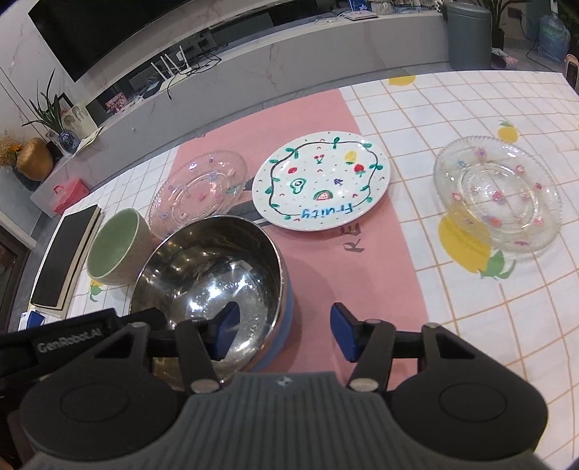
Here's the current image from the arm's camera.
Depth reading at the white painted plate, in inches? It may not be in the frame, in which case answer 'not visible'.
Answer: 11 in.
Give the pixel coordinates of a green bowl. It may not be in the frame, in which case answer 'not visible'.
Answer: [116, 246]
